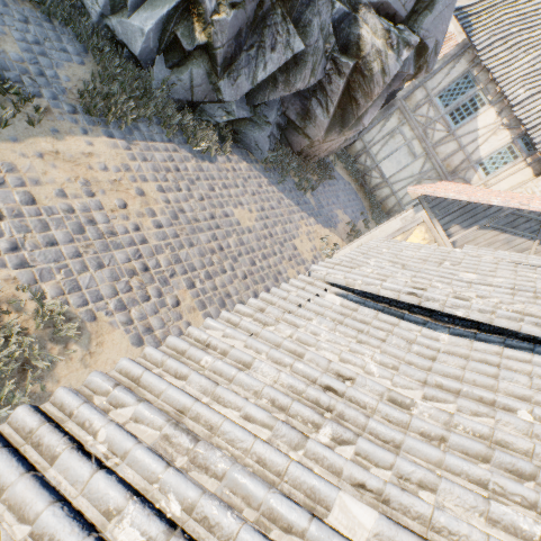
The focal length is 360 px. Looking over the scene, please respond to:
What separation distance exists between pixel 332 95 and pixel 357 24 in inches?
70.7

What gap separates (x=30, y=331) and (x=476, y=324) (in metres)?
5.09

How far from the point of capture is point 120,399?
1808 mm

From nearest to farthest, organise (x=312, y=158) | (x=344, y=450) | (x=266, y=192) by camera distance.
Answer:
(x=344, y=450) → (x=266, y=192) → (x=312, y=158)

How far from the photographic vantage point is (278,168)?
11.4 metres

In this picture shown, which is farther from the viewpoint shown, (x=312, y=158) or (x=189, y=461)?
(x=312, y=158)

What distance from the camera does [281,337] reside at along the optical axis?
8.66 ft

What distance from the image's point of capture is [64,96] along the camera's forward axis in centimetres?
669

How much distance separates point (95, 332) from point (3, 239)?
5.61 feet

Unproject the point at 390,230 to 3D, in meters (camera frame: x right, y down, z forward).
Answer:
(3.28, -1.08, 9.94)

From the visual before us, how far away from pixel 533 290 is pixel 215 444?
4.03 m

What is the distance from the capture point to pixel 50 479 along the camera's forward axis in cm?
138

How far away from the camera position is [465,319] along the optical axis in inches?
137

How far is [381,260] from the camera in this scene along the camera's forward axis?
4.93 m

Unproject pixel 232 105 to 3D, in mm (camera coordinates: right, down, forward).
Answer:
(-983, -4184, 9336)

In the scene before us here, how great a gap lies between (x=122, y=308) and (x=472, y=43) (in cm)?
1448

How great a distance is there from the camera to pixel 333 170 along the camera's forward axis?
47.3 ft

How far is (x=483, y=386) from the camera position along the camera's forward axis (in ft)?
8.08

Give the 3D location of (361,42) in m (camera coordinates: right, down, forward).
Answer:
(2.52, -6.31, 10.31)

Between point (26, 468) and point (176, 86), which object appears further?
point (176, 86)

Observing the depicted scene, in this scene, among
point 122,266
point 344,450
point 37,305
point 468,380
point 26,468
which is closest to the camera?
point 26,468

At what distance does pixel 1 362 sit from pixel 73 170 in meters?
3.43
